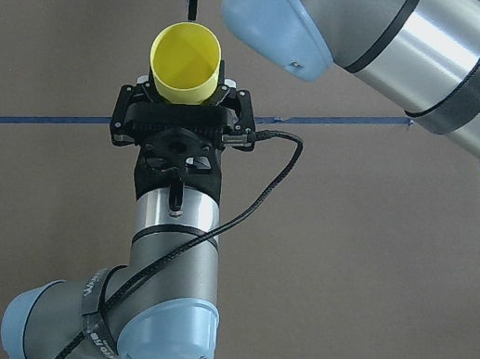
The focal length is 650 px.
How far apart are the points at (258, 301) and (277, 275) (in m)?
0.04
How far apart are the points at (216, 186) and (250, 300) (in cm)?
28.5
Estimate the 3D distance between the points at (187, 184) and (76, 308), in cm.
13.7
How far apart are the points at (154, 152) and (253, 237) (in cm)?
34.1
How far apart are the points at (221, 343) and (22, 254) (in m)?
0.28
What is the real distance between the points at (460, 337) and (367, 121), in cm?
30.7
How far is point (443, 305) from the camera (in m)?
0.81
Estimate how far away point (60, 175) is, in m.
0.87
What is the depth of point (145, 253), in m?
0.53
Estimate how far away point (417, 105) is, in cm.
39.1
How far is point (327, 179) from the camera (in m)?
0.87
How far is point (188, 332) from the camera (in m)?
0.49
